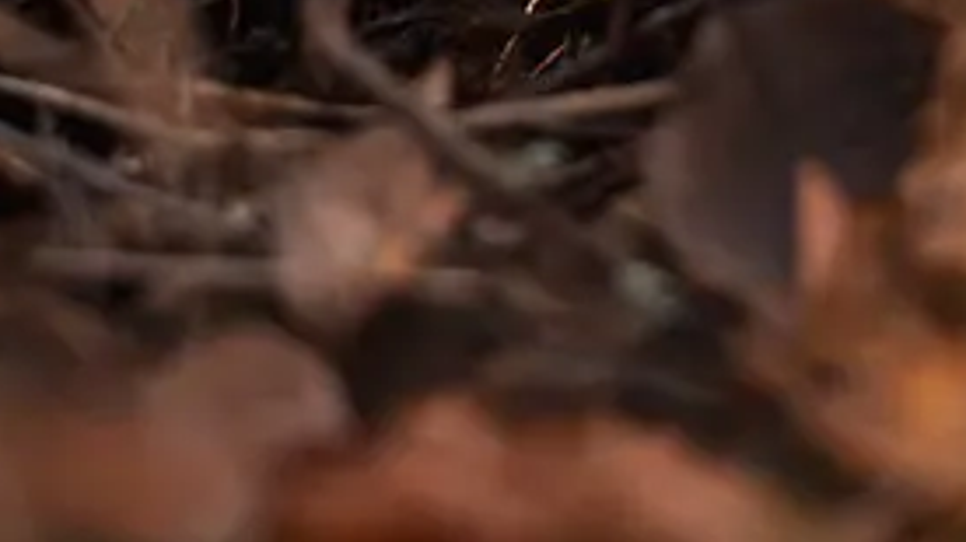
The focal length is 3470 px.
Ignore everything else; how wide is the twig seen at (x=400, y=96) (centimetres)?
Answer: 0.3 cm
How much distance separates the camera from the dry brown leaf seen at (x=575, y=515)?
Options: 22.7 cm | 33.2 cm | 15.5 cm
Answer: 33.2 cm
